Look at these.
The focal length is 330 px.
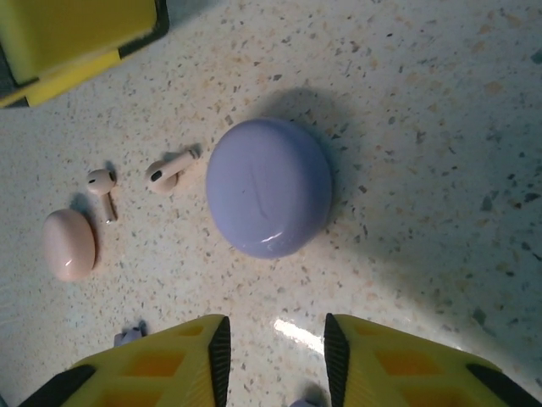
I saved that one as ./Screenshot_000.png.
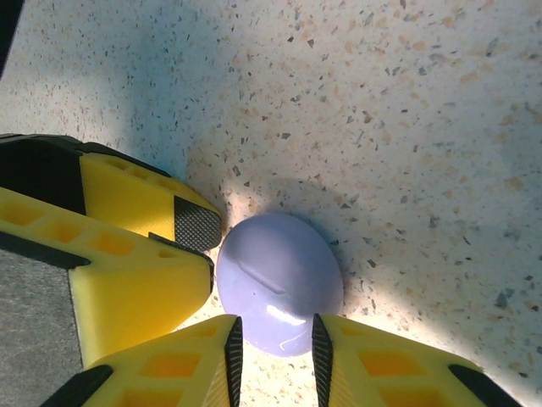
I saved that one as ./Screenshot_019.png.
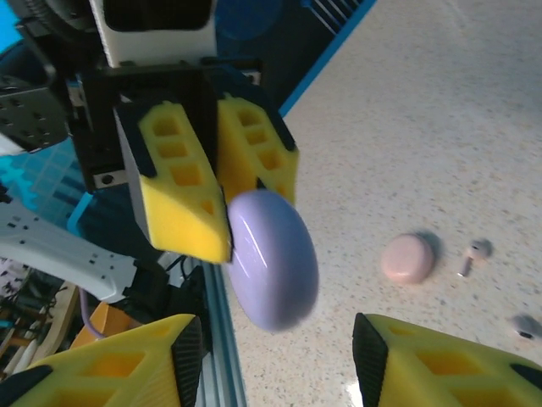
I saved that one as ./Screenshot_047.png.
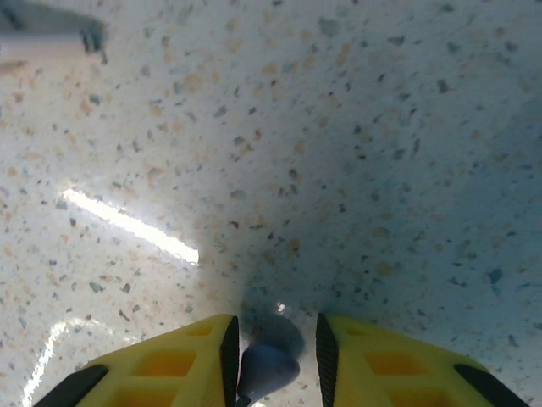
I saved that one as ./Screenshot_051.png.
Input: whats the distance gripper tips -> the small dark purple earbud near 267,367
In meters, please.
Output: 0.010
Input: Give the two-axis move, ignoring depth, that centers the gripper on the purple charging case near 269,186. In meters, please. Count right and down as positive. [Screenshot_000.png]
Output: [-0.002, -0.031]
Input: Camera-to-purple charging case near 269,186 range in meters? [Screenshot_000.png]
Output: 0.106
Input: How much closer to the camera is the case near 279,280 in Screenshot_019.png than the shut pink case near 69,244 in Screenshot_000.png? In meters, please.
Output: 0.105
